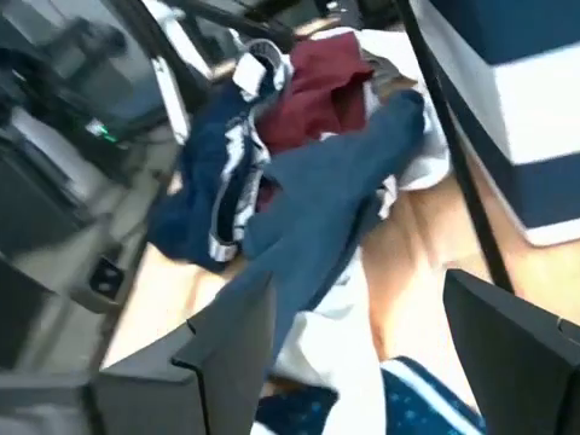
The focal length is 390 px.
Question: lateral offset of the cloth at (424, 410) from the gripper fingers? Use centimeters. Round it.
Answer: Right: 4cm

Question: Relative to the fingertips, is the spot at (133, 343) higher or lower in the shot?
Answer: Lower

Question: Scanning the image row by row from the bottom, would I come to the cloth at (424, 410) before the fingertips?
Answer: Yes

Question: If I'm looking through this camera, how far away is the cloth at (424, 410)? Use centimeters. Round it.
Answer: 22cm

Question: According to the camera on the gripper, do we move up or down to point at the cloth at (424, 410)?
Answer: Down

